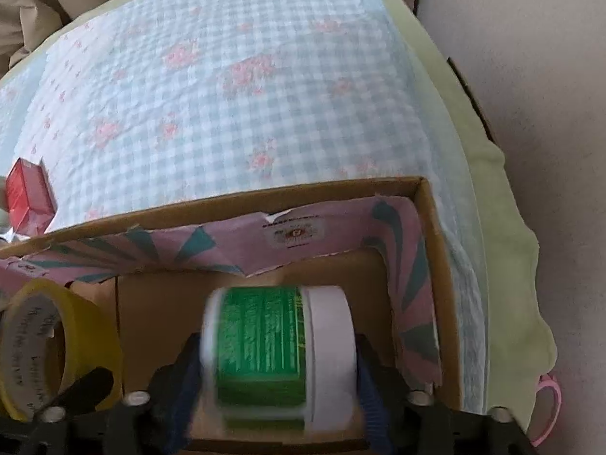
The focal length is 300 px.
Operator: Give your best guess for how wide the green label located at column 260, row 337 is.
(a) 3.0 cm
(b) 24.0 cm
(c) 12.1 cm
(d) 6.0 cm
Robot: (a)
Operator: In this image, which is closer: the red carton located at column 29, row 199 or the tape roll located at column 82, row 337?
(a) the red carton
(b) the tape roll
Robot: (b)
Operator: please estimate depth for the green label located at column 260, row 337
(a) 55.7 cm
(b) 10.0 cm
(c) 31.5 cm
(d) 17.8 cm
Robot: (b)
